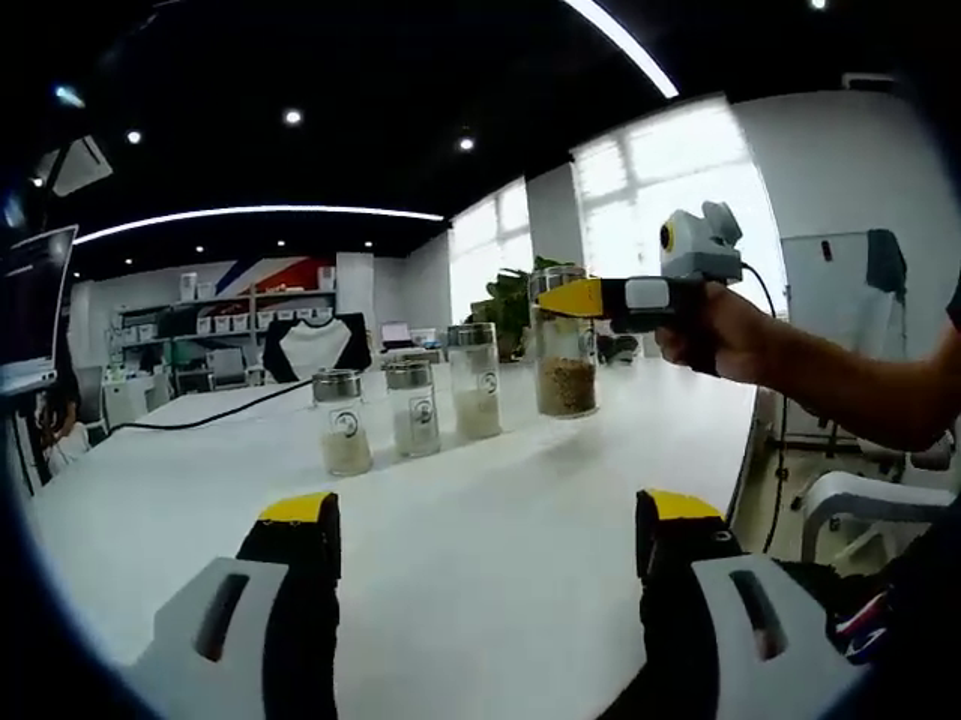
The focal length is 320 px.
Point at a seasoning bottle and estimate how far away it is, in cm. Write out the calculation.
Location: (409, 378)
Endpoints: (392, 411), (435, 406)
Span in the image = √((435 - 392)² + (411 - 406)²) = 43 px
Actual span ≈ 4.1 cm
Depth = focal length × actual span / span in the image = 320 × 4.1 / 43 = 30.5 cm
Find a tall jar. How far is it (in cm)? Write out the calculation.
Location: (562, 338)
Endpoints: (557, 268), (569, 417)
Span in the image = √((569 - 557)² + (417 - 268)²) = 149 px
Actual span ≈ 11.5 cm
Depth = focal length × actual span / span in the image = 320 × 11.5 / 149 = 24.7 cm
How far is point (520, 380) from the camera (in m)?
0.738
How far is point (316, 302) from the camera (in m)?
4.479
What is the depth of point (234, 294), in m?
3.794
